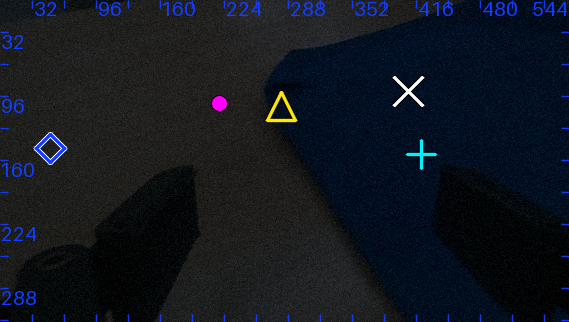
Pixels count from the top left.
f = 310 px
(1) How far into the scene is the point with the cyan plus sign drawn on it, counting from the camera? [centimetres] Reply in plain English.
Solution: 18.4cm or so.
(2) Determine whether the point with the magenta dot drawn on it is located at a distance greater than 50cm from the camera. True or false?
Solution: False.
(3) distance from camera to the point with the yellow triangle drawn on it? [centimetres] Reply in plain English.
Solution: About 19.6cm from the camera.
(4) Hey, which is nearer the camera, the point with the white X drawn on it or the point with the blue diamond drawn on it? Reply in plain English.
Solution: Going with the point with the blue diamond drawn on it.
